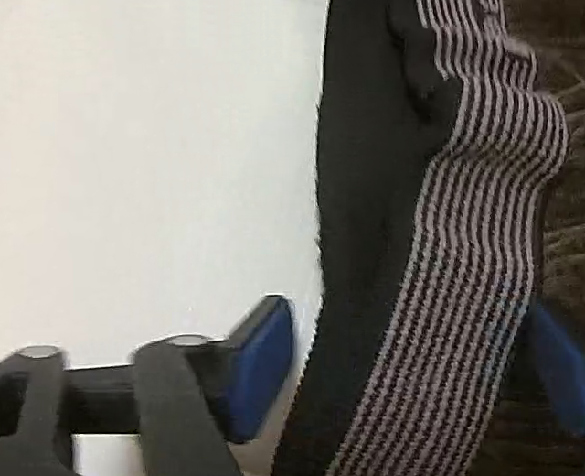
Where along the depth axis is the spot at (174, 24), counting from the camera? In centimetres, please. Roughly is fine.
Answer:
24 cm, roughly.
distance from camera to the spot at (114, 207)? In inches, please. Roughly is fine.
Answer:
The depth is 8 in.
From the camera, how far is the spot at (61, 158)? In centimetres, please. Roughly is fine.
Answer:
22 cm.
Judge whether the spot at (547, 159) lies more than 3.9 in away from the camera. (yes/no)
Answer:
yes
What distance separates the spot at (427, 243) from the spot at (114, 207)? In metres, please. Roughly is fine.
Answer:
~0.10 m
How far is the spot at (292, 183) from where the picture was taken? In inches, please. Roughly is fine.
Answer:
The camera is 8 in from the spot at (292, 183).
